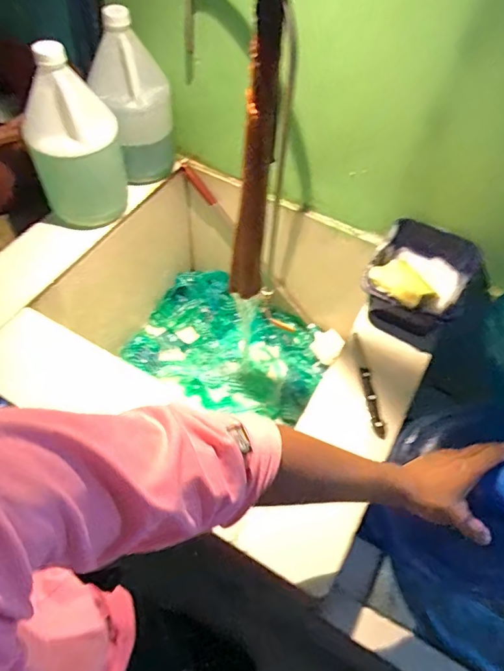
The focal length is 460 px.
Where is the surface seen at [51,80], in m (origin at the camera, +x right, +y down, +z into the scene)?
(-0.315, -0.401, 0.726)

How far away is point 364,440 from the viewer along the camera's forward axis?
2.311ft

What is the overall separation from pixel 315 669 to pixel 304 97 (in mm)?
1248

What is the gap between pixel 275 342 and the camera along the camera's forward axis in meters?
1.194

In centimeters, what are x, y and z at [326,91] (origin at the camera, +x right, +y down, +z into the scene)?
(11.5, -37.8, 71.4)

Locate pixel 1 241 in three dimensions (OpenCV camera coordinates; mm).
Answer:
(-509, -191, 937)

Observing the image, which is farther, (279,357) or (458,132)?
(279,357)

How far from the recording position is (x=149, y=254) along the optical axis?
3.789 feet

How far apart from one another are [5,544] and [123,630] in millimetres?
468

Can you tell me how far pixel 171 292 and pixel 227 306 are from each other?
15.4 cm

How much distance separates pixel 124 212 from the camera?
909 mm

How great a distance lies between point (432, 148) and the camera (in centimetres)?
81.8

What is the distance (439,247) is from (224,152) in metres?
0.533

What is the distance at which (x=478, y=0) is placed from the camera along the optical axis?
660mm

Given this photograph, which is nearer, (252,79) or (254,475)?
(254,475)

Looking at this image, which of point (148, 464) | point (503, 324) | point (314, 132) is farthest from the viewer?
point (314, 132)

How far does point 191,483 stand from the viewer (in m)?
0.316

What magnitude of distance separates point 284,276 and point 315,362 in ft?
0.744

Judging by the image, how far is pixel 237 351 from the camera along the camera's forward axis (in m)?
1.177

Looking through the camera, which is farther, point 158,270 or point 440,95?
point 158,270

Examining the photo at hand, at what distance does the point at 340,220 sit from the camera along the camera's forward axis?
0.952m

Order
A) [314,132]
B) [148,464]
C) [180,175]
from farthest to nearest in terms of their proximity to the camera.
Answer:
[180,175] → [314,132] → [148,464]

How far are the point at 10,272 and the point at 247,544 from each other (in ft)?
2.164
